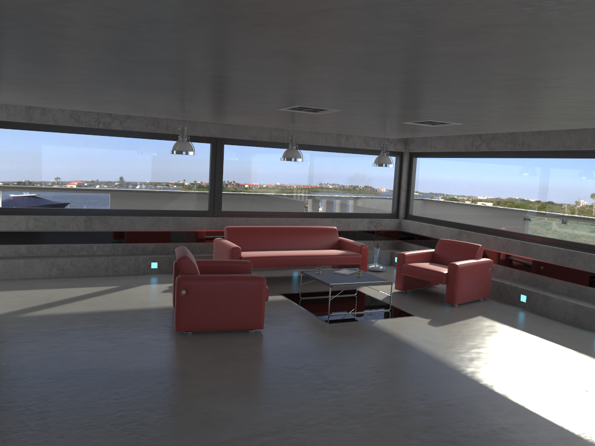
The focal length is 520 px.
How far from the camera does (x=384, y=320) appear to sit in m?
6.89

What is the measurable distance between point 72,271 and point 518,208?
7540 mm

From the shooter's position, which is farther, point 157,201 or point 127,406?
point 157,201

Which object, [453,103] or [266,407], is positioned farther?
[453,103]

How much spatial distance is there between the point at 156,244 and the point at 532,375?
6.49 metres

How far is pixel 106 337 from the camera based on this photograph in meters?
5.66

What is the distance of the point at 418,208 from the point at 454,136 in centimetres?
190

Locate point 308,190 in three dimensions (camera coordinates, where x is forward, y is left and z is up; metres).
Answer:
(10.62, -0.23, 0.66)

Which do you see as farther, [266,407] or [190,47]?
[266,407]

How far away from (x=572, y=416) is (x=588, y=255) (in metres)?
3.79

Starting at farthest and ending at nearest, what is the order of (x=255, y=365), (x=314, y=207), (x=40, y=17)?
(x=314, y=207), (x=255, y=365), (x=40, y=17)

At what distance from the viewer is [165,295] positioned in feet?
24.8

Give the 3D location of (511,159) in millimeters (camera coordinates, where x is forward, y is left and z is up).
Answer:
(8926, -3709, 1092)

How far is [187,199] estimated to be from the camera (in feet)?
31.5

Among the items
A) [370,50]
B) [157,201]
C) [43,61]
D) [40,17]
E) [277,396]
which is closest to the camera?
[40,17]

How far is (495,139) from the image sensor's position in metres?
9.00

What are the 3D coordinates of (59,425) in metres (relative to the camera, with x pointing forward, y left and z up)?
(3.76, 1.74, -1.48)

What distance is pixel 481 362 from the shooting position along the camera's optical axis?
553 centimetres

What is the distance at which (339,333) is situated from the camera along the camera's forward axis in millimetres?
6240

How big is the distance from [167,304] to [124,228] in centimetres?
248

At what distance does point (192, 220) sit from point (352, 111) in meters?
4.60

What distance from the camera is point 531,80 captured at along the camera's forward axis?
11.6ft

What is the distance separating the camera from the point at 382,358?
18.0 ft
